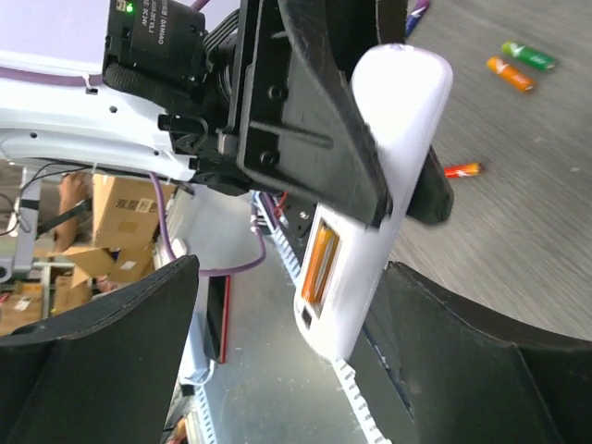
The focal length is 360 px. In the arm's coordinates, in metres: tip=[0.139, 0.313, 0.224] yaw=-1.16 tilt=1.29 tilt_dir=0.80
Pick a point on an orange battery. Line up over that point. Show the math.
Orange battery: at (498, 65)
Spot straight below the gripper: (330, 268)
Error right in the image ≈ 0.016 m
Error up in the image ≈ 0.169 m
Image right, in the arm's axes = (cos(yaw), sin(yaw)) = (cos(-1.16), sin(-1.16)) = (0.399, -0.917)
Image up, in the arm's axes = (-sin(yaw), cos(yaw)) = (0.917, 0.399)
Move = error right * image right + error up * image up = 0.016 * (0.399, -0.917) + 0.169 * (0.917, 0.399) = (0.161, 0.053) m
Goal = tip + move = (0.139, 0.313) + (0.161, 0.053) = (0.300, 0.366) m
Length of the move = sqrt(0.161^2 + 0.053^2) = 0.169 m
Lined up before moving (within 0.02 m)? 0.169 >= 0.02, so no
